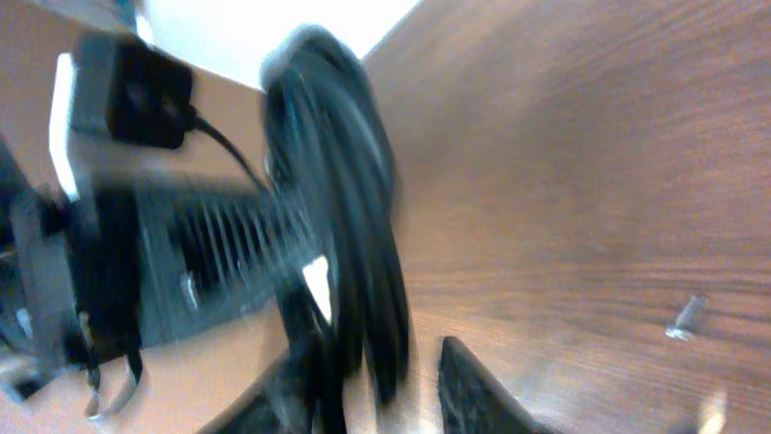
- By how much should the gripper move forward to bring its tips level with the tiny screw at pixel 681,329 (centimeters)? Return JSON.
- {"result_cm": 7.9}
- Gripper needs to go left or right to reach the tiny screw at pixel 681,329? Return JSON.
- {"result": "right"}
